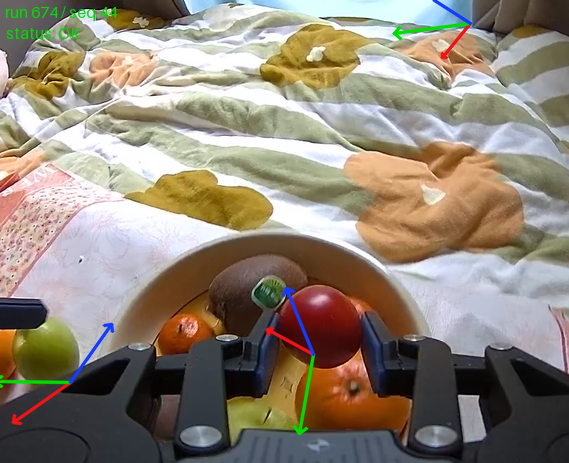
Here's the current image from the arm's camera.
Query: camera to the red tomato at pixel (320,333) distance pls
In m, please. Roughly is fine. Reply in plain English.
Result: About 0.13 metres.
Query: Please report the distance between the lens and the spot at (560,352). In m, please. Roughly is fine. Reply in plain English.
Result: Depth: 0.21 metres.
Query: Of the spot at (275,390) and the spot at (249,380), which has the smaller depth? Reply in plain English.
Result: The nearer one is the spot at (249,380).
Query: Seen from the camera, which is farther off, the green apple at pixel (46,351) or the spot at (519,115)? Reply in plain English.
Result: Farther: the spot at (519,115)
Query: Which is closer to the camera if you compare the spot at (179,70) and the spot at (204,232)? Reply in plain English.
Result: Pretty sure it's the spot at (204,232).
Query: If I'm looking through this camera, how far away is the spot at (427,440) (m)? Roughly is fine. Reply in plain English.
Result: Estimated at 0.06 metres.
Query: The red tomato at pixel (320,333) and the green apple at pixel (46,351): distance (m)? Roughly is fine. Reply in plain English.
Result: They're about 0.20 metres apart.
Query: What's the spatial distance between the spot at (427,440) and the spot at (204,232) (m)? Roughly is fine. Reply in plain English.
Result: Roughly 0.31 metres in a straight line.
